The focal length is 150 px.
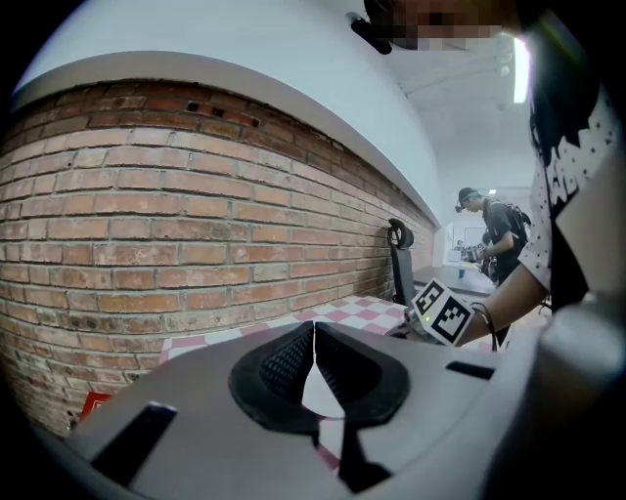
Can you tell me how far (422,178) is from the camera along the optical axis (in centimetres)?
107.5

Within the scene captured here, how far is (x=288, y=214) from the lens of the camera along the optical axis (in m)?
0.469

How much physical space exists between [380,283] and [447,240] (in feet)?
8.092

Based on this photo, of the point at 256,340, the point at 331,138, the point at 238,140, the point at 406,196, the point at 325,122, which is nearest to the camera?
the point at 256,340

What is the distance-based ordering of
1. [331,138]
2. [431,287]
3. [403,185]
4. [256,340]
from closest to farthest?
1. [256,340]
2. [431,287]
3. [331,138]
4. [403,185]

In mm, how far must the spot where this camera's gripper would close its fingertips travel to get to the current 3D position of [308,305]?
461

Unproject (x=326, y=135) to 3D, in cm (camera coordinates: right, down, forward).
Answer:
(6.2, -50.1, 54.6)

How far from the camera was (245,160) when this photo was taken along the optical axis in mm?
371

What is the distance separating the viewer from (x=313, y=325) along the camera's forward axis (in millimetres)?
102

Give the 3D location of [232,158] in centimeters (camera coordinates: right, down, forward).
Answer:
(-22.3, -25.7, 34.6)

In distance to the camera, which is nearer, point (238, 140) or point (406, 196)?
point (238, 140)

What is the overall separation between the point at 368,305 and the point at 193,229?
0.676 metres

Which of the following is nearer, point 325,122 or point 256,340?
point 256,340

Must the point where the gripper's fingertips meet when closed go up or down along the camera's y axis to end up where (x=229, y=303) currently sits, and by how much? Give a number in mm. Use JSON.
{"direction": "down", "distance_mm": 96}

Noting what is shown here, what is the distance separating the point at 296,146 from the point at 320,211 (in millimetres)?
255

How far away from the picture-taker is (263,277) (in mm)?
431

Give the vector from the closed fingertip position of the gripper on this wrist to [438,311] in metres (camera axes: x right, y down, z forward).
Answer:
(0.167, 0.031, 0.049)

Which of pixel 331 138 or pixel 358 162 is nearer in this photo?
pixel 331 138

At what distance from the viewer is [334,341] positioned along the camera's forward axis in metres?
0.083

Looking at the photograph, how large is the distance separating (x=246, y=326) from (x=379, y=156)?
0.877 m

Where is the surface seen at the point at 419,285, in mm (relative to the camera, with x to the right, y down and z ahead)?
(844, 281, 1000)

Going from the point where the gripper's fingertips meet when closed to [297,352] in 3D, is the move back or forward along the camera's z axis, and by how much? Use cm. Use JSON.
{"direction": "back", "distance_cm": 3.0}

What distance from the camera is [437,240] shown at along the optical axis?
2187mm

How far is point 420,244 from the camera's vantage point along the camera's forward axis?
1528 millimetres

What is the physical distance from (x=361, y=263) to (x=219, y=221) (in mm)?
651

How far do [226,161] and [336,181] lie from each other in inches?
17.12

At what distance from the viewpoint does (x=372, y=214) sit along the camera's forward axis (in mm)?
786
